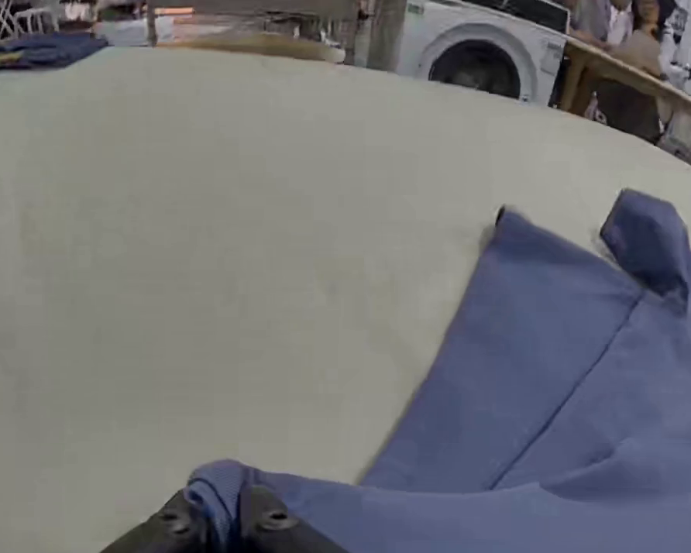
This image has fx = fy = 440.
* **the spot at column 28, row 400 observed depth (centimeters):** 17
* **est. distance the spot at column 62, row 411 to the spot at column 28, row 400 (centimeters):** 2
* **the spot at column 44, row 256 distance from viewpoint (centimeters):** 24
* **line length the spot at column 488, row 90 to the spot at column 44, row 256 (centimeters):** 154
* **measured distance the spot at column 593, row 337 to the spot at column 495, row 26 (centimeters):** 135
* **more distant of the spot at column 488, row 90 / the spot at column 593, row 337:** spot at column 488, row 90
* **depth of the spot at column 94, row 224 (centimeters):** 28
